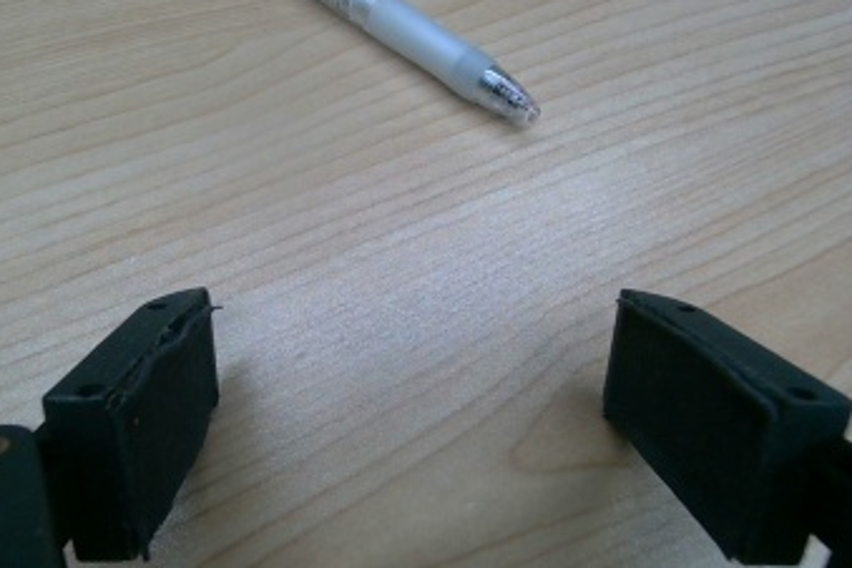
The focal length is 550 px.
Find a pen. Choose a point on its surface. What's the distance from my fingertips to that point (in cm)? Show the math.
Where the fingertips would meet: pixel (403, 328), depth ≈ 11.4 cm
Pen: pixel (398, 26), depth ≈ 14.5 cm
Forward = object depth − fingertip depth = 14.5 − 11.4 = 3.1 cm
Right of the fingertips ≈ 0.1 cm
Down from the fingertips ≈ -7.8 cm
Straight-line distance = √(forward² + right² + down²) = √(3.1² + 0.1² + (-7.8)²) = 8.4 cm
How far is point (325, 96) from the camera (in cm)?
14.4
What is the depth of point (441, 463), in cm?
9.9
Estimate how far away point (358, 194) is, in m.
0.13
